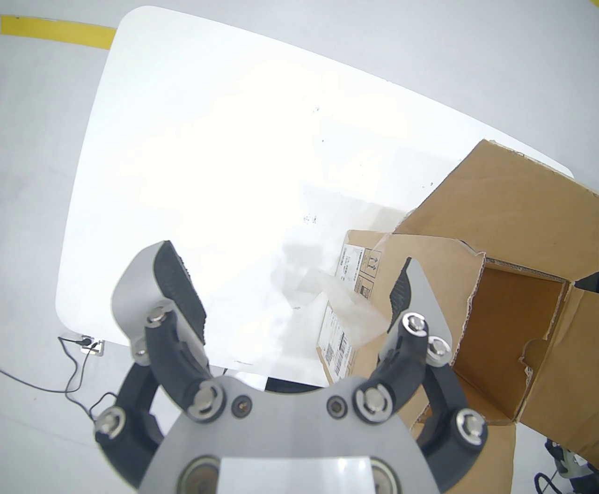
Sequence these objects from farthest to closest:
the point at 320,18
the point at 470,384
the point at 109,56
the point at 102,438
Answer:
the point at 320,18 > the point at 470,384 > the point at 109,56 > the point at 102,438

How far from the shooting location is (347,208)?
1.342 feet

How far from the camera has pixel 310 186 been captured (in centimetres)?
39.8

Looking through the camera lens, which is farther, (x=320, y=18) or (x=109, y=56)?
(x=320, y=18)

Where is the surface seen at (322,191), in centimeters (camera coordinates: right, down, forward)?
(5.7, -10.3, 40.1)

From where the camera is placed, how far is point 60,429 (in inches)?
38.50

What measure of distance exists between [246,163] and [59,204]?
3.492 feet

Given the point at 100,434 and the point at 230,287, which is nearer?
the point at 100,434

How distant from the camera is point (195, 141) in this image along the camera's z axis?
37.1 cm

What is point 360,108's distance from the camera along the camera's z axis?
0.39 metres

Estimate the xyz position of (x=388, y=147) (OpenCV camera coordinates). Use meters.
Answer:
(0.179, -0.186, 0.404)

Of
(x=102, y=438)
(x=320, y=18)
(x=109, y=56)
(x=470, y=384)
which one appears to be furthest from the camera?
(x=320, y=18)

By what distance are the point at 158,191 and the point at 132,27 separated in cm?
28.3

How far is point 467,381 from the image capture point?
407 millimetres

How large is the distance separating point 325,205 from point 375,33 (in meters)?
1.11

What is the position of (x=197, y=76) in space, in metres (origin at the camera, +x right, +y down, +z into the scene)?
(-0.157, -0.290, 0.360)

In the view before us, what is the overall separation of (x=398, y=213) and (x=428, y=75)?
1062 millimetres

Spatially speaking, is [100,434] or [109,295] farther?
[109,295]

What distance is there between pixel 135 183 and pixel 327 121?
1.144ft

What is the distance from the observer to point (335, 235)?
412 millimetres

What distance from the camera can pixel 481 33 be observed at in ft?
3.31

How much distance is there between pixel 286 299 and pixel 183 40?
48.1 cm

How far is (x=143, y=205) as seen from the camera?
37.4 centimetres
